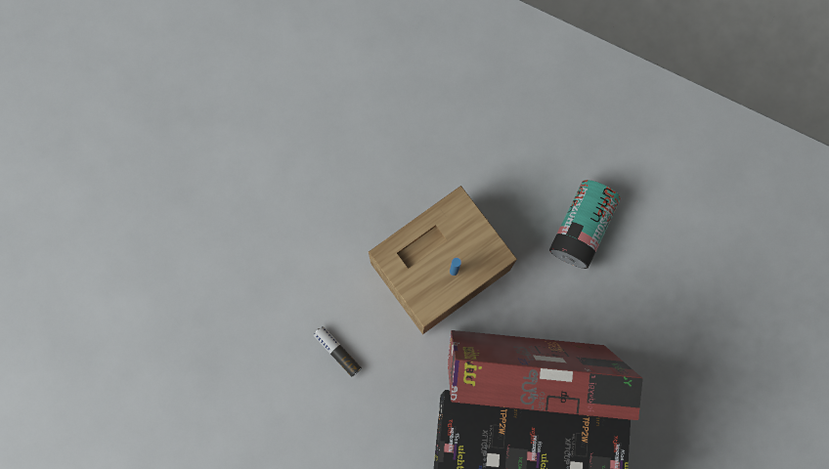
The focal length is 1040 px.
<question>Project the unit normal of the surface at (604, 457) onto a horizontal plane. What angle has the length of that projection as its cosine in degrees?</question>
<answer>90</answer>
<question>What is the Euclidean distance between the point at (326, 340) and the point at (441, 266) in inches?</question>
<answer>4</answer>
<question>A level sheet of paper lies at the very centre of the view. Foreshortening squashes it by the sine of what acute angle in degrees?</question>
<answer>79</answer>
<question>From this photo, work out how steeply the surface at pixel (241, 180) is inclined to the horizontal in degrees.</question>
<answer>0</answer>
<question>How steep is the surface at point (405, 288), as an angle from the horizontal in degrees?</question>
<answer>1</answer>
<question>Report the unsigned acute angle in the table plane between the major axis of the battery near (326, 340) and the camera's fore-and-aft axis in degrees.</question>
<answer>45</answer>
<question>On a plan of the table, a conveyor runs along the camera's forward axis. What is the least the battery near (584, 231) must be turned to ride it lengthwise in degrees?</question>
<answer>25</answer>
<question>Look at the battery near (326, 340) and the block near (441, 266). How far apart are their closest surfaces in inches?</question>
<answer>2</answer>
